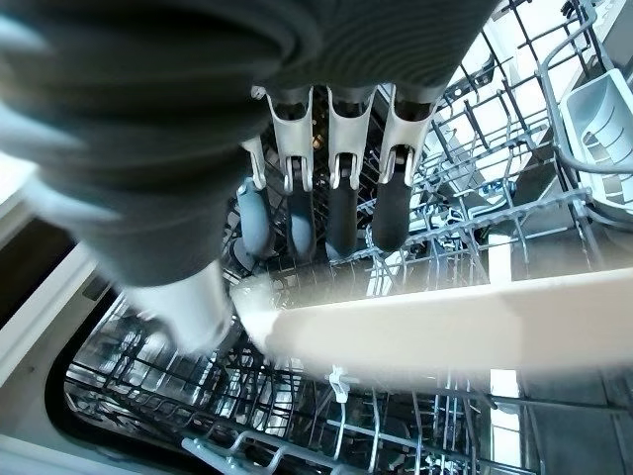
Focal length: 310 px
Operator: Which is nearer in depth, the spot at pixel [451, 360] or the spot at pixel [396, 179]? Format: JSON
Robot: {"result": "spot at pixel [451, 360]"}
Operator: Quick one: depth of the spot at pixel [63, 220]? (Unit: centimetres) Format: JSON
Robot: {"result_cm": 5.7}
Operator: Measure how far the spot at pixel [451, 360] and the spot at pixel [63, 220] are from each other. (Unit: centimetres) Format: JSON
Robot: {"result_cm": 9.1}
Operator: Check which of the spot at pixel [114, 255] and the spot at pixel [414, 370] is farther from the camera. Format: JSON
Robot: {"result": "spot at pixel [414, 370]"}
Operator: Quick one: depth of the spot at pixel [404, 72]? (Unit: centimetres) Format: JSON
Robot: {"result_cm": 6.6}
